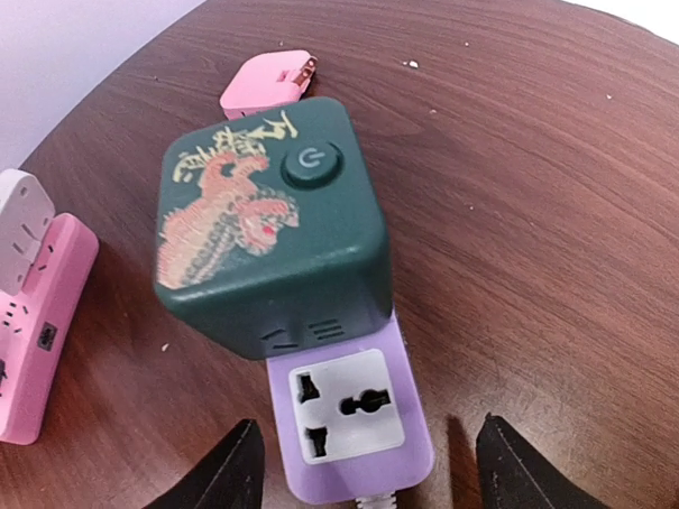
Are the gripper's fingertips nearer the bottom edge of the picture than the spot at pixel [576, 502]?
no
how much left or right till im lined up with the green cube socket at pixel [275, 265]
left by 0.020 m
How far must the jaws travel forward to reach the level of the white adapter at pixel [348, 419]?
0.017 m
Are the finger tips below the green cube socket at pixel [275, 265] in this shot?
yes
